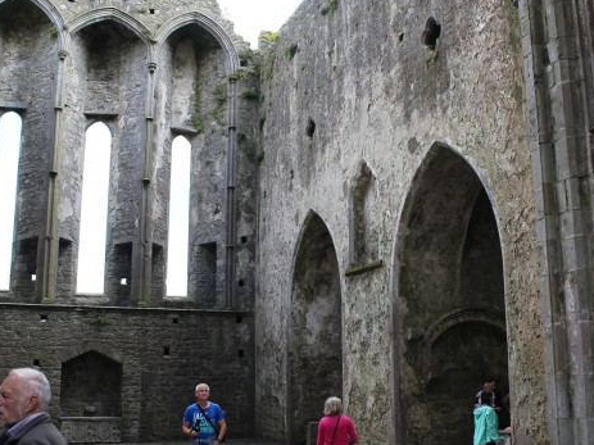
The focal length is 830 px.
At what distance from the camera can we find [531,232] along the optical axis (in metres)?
8.67

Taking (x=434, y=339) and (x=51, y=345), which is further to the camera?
(x=51, y=345)

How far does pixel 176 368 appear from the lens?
17.2 m

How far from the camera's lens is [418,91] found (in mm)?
11302

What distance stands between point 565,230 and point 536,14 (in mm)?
2028

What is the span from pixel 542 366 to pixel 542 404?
0.39 metres

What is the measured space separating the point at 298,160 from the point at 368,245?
3766 millimetres

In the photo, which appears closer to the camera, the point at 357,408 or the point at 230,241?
the point at 357,408

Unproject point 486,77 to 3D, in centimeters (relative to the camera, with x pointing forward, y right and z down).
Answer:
(972, 225, -172)

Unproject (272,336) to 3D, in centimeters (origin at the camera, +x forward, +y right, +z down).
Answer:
(1660, -49, 229)

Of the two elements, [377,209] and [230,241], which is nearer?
[377,209]

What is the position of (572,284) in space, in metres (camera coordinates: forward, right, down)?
(6.63, 2.24, 0.50)

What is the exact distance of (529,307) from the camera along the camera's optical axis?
28.3ft

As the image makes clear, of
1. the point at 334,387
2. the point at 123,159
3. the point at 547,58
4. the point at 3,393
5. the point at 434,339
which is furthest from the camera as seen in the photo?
the point at 123,159

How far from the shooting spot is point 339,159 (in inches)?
543

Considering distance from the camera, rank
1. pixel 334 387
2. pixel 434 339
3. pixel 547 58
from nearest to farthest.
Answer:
pixel 547 58 < pixel 434 339 < pixel 334 387

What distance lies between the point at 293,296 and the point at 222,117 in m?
5.44

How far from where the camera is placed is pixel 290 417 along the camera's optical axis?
603 inches

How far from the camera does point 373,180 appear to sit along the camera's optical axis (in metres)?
12.5

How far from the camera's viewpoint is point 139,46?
19.2 metres

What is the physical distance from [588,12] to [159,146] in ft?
43.4

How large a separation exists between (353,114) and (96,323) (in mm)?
7098

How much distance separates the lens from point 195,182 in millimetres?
19222
